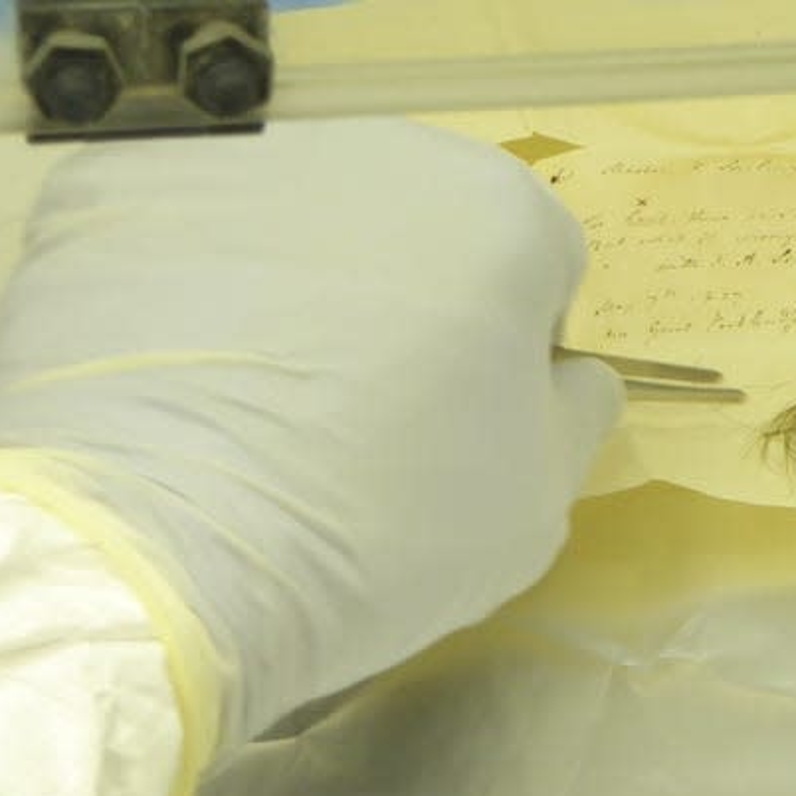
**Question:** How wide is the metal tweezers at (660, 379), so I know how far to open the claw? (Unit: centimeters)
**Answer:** 0.9 cm

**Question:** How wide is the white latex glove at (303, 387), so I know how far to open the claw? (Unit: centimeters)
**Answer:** 12.3 cm

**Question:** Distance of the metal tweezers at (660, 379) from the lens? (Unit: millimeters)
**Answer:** 677 mm

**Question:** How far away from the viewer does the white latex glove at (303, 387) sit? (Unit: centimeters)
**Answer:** 59.2 cm

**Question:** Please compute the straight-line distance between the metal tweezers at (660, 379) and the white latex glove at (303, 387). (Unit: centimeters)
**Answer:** 11.2 cm

